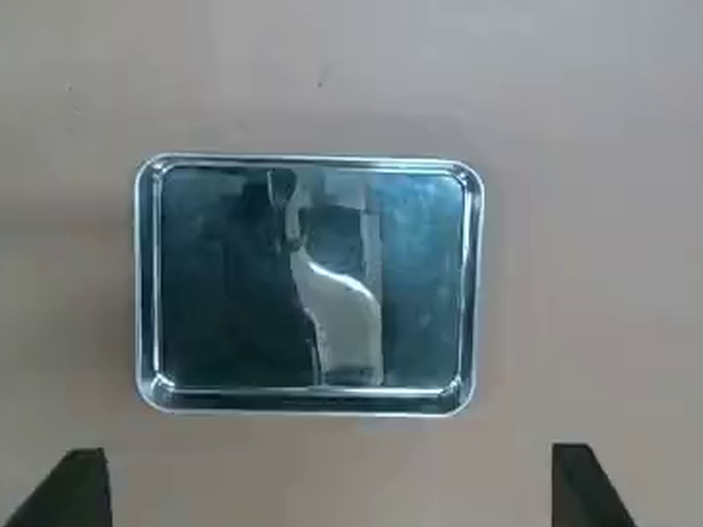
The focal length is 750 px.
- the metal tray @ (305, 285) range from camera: 589 mm
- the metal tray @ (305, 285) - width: 263 mm
